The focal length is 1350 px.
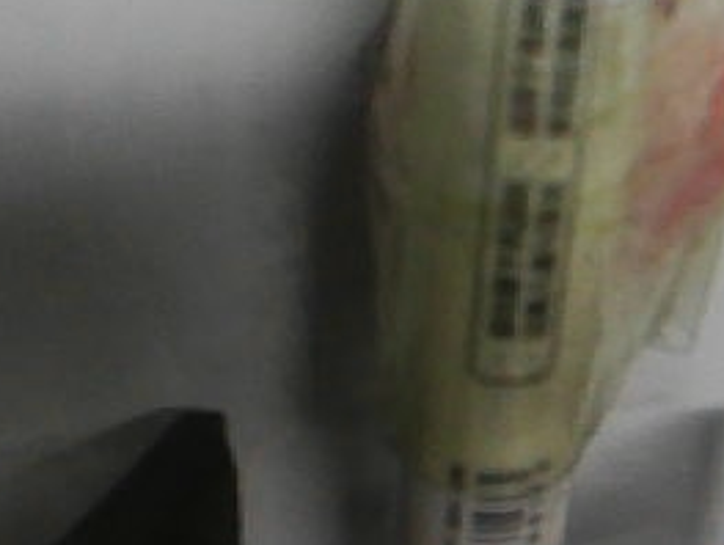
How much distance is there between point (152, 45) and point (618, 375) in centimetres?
4.6

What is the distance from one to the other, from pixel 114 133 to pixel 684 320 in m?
0.05

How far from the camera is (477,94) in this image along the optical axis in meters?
0.09

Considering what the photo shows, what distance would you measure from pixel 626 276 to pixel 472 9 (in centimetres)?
2.8

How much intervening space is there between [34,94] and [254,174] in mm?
19

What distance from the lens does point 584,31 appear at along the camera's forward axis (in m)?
0.08

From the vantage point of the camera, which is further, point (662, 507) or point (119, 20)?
point (662, 507)

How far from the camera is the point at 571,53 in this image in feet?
0.27

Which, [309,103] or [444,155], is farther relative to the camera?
[309,103]

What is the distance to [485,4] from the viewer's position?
8.2 centimetres

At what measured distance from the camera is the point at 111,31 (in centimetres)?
11.0

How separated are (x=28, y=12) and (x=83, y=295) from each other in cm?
2.6

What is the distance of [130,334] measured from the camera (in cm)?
12.5

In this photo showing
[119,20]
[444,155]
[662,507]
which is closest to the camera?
[444,155]

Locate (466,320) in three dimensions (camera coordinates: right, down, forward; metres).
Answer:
(0.007, 0.003, 0.095)

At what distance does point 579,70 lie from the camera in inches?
3.32

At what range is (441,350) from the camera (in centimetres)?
9.7

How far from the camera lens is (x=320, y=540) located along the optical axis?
0.453 feet

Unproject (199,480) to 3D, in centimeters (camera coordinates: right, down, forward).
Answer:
(-1.2, 1.5, 10.4)

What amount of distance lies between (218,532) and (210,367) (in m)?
0.02

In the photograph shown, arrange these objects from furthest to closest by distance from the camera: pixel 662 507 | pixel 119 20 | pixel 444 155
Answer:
pixel 662 507 → pixel 119 20 → pixel 444 155

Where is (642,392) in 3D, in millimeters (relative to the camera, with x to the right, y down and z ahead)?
(27, 11, 128)

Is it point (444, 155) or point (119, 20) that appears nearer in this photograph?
point (444, 155)
